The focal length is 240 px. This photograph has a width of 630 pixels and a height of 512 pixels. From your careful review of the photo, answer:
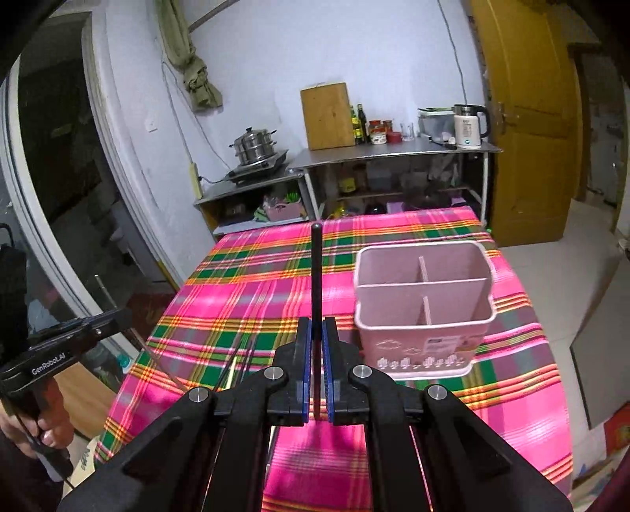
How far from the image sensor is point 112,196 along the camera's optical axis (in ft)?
6.428

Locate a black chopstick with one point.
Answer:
[316,272]

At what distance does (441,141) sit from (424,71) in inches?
21.61

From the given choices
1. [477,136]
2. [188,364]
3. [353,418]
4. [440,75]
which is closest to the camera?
[353,418]

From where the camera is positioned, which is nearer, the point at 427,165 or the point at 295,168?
the point at 295,168

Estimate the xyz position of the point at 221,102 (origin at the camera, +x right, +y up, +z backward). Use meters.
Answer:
(-0.682, 1.189, -1.396)

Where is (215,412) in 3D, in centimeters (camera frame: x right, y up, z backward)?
(-3.1, -4.7, -6.3)

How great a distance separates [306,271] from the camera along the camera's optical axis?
1.656 feet

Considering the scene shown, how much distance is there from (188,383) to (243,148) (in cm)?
135.1

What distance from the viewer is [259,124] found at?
150.4cm

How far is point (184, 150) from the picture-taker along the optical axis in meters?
1.269

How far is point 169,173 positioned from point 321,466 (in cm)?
151.1

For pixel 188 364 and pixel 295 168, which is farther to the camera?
pixel 295 168

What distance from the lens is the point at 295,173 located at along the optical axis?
4.062ft

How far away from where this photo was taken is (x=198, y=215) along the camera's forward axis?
4.742 feet

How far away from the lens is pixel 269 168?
4.113 ft

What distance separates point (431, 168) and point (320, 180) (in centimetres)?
74.0

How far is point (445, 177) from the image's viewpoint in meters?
1.360
